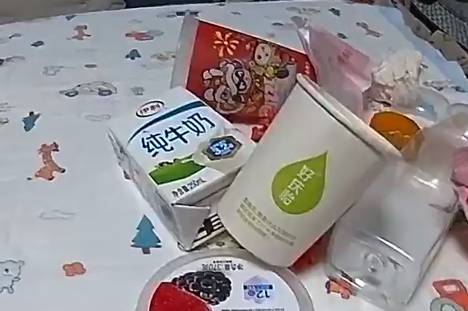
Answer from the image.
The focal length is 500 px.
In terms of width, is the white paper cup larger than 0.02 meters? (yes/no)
yes
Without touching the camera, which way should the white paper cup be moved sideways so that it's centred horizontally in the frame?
left
